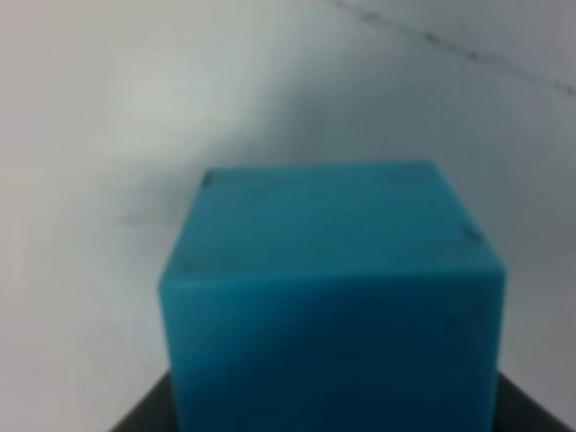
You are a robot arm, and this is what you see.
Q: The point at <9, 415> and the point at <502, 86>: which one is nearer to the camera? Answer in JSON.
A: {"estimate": "point at <502, 86>"}
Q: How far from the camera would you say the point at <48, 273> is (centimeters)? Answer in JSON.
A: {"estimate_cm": 16.1}
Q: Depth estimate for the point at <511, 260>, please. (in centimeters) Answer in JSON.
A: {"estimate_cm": 16.0}
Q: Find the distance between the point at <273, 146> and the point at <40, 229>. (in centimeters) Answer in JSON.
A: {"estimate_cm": 6.4}
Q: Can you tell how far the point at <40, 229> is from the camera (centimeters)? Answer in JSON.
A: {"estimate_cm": 15.7}
